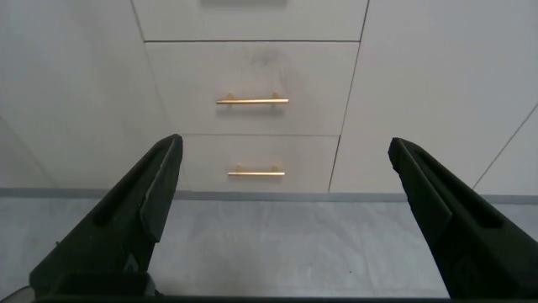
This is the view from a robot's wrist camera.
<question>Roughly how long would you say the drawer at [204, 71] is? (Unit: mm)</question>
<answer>Looks like 399 mm.</answer>
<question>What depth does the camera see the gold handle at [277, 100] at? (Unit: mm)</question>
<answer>The gold handle at [277, 100] sits about 577 mm away.</answer>
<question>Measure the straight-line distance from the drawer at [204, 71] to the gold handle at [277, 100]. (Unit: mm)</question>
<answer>The distance is about 159 mm.</answer>
